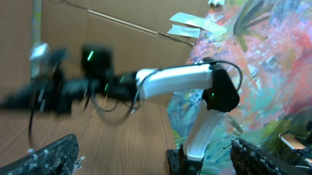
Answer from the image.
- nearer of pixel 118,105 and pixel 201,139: pixel 201,139
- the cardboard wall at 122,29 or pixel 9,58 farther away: cardboard wall at 122,29
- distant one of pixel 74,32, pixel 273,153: pixel 273,153
